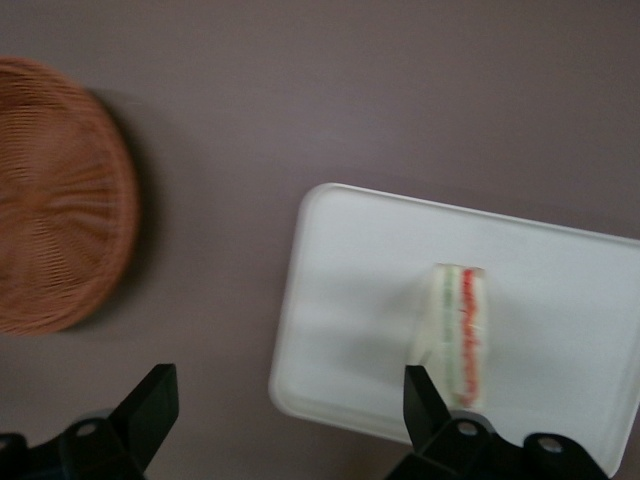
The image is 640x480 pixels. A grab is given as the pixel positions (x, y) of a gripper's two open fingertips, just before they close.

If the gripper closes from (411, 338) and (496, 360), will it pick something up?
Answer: Yes

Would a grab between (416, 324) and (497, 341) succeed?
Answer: Yes

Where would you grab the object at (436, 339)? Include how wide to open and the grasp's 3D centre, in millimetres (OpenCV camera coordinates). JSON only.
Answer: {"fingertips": [[410, 331], [495, 351]], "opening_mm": 87, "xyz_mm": [131, 97, 391]}

